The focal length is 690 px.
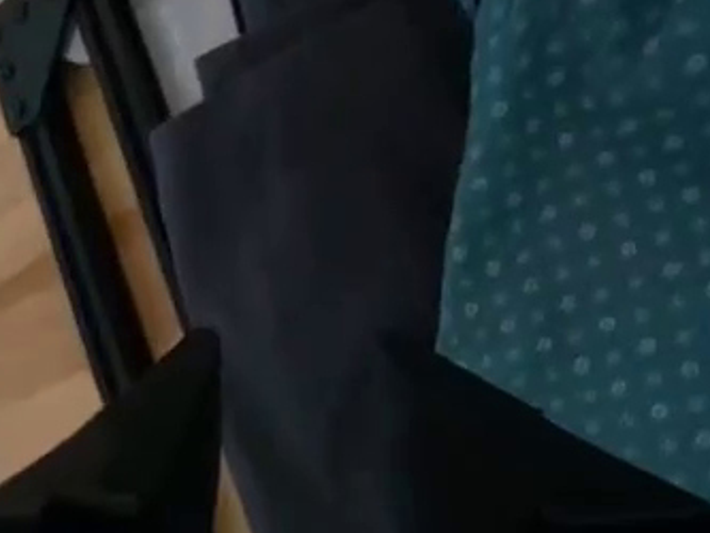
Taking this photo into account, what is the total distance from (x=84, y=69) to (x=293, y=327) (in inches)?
6.34

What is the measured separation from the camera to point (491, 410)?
8.2cm

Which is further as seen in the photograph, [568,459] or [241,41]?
[241,41]

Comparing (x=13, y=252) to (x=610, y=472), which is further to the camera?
(x=13, y=252)

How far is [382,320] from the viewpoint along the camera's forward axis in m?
0.251

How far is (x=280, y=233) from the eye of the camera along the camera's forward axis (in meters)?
0.262

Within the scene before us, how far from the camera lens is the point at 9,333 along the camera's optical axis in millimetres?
331

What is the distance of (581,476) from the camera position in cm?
6.8

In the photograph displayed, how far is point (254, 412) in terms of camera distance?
27.4 cm

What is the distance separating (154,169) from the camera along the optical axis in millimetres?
291

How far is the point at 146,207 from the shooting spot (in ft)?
0.971

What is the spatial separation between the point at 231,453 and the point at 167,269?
0.270ft

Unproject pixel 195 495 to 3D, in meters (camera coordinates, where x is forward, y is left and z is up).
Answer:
(0.079, 0.019, -0.027)

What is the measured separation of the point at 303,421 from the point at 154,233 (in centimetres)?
10.3

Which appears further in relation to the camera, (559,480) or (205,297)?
(205,297)

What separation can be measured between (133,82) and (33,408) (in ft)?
0.553

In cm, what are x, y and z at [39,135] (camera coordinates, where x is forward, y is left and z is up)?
(30.7, 14.9, 6.2)

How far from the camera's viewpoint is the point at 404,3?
247 mm

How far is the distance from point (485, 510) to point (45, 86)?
299 millimetres

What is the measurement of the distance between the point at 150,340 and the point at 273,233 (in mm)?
89

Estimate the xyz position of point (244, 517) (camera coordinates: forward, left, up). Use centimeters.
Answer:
(28.3, 4.6, -10.3)
